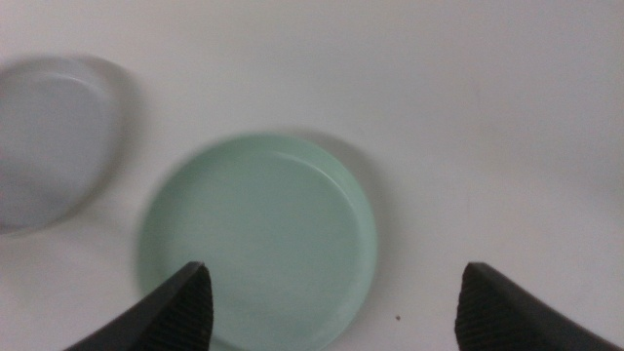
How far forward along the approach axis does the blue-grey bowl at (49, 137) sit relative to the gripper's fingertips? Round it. About 30 cm.
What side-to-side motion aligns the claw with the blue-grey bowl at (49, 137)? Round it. Left 26 cm.
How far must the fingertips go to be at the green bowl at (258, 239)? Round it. About 24 cm.
